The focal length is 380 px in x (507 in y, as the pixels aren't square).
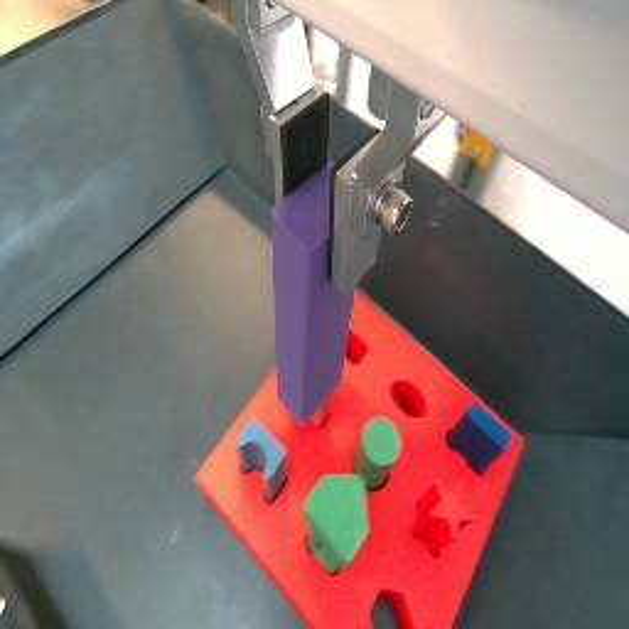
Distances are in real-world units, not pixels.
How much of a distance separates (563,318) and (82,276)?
548 millimetres

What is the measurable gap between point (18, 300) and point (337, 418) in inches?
15.34

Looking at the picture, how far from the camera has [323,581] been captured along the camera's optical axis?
1.059 feet

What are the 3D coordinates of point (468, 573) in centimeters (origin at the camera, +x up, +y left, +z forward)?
(-16.9, -13.9, 32.9)

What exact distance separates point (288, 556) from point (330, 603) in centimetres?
4.4

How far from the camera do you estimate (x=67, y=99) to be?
47.3cm

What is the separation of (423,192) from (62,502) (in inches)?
17.58

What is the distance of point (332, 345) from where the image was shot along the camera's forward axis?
191 millimetres

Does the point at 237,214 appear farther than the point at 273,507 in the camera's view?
Yes

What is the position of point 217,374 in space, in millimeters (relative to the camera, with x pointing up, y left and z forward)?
(-53, 106, 452)

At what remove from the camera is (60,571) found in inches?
14.20

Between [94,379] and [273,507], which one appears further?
[94,379]

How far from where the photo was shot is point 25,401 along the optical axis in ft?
1.401

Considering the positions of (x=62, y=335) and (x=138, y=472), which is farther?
(x=62, y=335)

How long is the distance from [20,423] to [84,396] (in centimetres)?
6.6

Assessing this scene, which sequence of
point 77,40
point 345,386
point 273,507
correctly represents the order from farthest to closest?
1. point 77,40
2. point 345,386
3. point 273,507

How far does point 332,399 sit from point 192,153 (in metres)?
0.359

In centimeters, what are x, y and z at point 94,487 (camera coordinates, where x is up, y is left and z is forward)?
(-13.5, 22.0, 39.3)

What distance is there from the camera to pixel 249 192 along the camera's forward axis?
0.578m

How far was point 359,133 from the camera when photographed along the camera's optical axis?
43.6 centimetres

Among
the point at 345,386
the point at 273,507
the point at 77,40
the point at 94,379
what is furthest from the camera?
the point at 77,40

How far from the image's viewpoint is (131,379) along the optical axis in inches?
17.50

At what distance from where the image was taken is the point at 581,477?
36.2 cm
